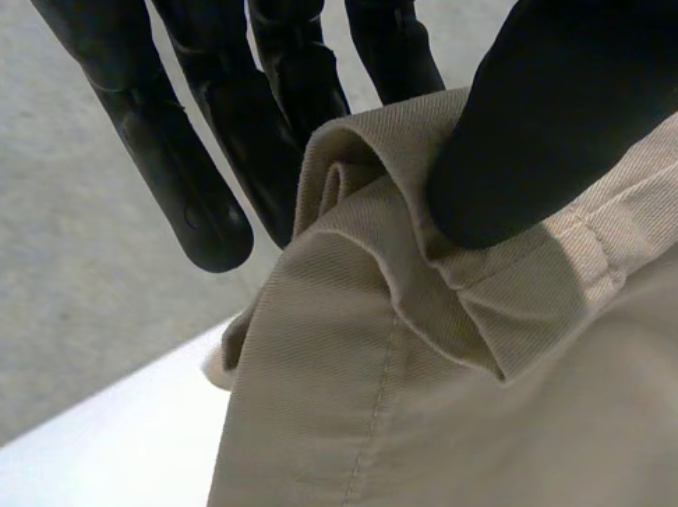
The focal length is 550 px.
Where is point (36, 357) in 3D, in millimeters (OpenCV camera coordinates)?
(-344, 119, 637)

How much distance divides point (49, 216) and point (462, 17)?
2.068ft

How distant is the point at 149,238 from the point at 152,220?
2.2 cm

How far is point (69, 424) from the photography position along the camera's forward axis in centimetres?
61.5

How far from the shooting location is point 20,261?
61.7cm

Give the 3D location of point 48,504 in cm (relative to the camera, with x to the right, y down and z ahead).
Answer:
(-24.4, 21.2, 46.9)

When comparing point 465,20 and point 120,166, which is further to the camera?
point 465,20

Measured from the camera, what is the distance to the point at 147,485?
0.433 metres

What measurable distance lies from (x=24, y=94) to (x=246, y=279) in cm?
32.6

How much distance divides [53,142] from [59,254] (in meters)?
0.125

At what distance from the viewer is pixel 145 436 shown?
0.511 meters

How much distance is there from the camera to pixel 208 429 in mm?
474

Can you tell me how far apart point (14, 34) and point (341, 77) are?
380mm

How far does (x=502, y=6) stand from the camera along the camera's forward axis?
0.842m

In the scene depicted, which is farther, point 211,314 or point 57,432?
point 211,314

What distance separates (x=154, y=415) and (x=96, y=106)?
0.350 meters

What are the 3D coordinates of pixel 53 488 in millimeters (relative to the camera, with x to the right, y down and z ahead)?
(-252, 208, 492)

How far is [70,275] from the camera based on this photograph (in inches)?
25.19

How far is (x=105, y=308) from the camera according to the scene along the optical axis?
0.660m

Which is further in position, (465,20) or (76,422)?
(465,20)

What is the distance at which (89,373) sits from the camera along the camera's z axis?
2.171 ft
